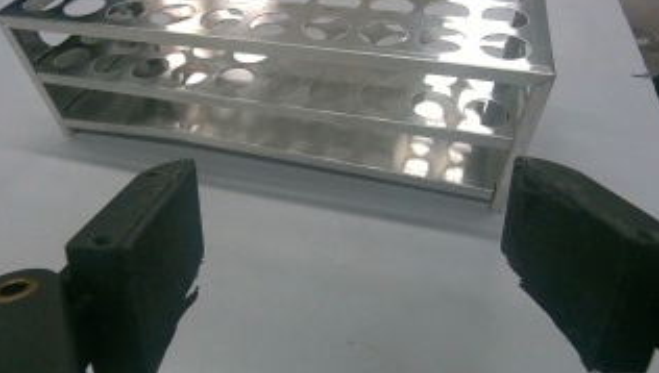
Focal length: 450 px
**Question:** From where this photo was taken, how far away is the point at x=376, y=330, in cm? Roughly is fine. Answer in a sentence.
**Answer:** The point at x=376, y=330 has a depth from the camera of 17cm.

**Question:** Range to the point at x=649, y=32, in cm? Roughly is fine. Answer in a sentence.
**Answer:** The scene depth at the point at x=649, y=32 is 167cm.

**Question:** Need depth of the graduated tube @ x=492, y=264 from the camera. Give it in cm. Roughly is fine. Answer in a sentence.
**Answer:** I can't tell, because I don't see any graduated tube.

